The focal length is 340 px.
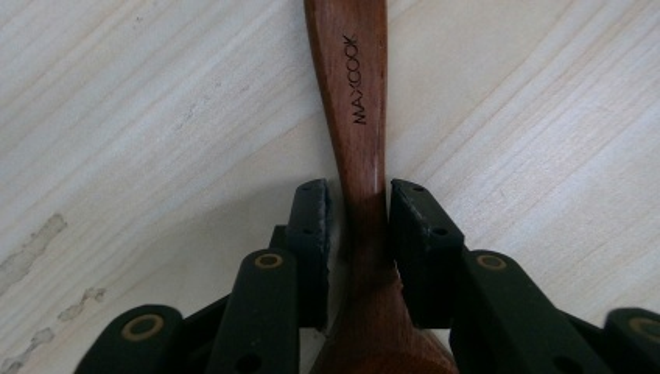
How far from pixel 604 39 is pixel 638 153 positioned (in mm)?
39

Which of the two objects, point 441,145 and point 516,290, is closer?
point 516,290

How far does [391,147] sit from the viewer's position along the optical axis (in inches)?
4.33

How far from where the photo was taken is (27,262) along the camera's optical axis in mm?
113

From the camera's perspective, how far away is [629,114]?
110 millimetres

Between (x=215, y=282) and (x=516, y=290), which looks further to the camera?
(x=215, y=282)

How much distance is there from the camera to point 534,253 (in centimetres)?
11.3

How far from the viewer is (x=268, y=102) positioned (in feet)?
0.36

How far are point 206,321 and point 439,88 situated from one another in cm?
9.3

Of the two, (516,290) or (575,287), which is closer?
(516,290)

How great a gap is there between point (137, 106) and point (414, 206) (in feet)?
0.30

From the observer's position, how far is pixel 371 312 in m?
0.09

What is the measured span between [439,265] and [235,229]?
68mm

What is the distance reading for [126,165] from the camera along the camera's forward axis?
0.11 metres

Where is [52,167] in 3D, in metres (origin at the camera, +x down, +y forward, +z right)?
(-0.006, 0.111, -0.092)

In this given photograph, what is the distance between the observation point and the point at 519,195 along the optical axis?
11.1 cm

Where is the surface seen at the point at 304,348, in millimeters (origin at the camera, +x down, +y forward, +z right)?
(47, 97, -7)

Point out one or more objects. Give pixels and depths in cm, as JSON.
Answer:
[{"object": "pale matt wood-grain table", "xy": [157, 117], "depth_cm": 10.9}]
